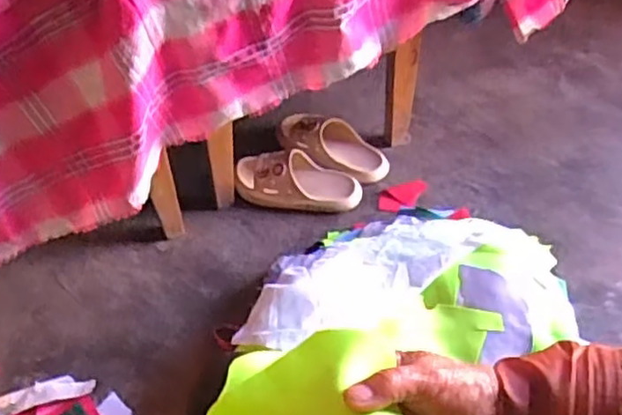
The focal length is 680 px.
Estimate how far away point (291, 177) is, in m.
1.136
